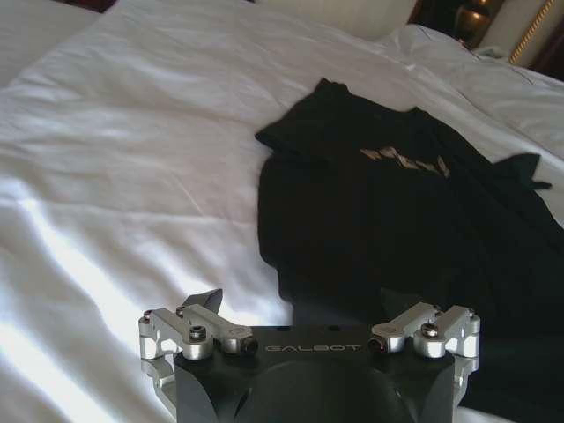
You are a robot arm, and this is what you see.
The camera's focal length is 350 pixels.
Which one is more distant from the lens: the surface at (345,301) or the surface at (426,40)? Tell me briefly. It would be the surface at (426,40).
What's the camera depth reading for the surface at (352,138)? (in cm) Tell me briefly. Around 59 centimetres.
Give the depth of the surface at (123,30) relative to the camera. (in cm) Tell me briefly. 68 centimetres.
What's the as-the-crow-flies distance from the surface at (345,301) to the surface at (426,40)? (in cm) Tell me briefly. I get 152 centimetres.
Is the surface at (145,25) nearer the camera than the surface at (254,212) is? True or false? False
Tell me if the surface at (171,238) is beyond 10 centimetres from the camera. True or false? True
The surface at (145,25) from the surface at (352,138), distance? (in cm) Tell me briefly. Looks like 55 centimetres.
